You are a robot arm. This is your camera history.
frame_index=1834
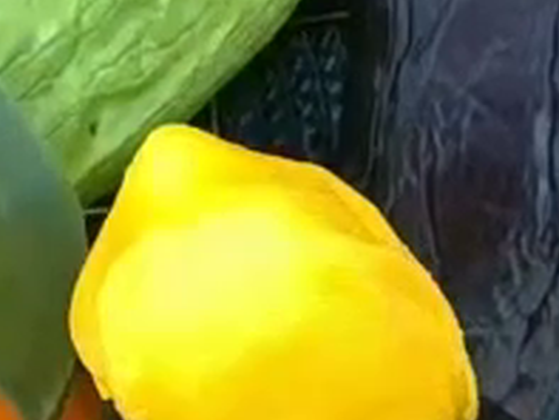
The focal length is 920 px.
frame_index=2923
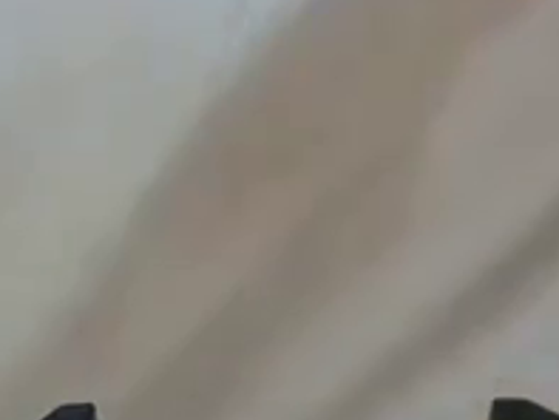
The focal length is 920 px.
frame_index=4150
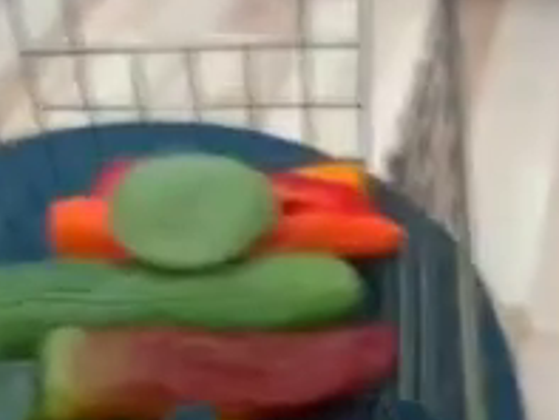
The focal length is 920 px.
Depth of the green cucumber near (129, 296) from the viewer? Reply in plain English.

From where the picture was taken, the green cucumber near (129, 296) is about 33.1 centimeters away.

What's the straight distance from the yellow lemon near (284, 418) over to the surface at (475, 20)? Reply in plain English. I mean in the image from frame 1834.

The 3D distance between the yellow lemon near (284, 418) and the surface at (475, 20) comes to 6.1 centimeters.

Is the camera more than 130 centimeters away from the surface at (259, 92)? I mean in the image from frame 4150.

No

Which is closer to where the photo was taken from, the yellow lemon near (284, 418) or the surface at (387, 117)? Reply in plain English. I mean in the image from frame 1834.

Between the yellow lemon near (284, 418) and the surface at (387, 117), the one that comes first in depth is the yellow lemon near (284, 418).

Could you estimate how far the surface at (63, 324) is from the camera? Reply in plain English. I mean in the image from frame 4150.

Seen from the camera, the surface at (63, 324) lies at a depth of 32.5 centimeters.

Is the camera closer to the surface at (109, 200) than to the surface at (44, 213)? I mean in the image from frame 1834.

No

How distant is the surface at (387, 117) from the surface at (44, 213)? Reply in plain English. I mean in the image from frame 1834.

From the surface at (44, 213) to the surface at (387, 117) it is 4.6 centimeters.

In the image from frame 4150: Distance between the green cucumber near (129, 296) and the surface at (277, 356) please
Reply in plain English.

Between the green cucumber near (129, 296) and the surface at (277, 356), the distance is 5.8 centimeters.

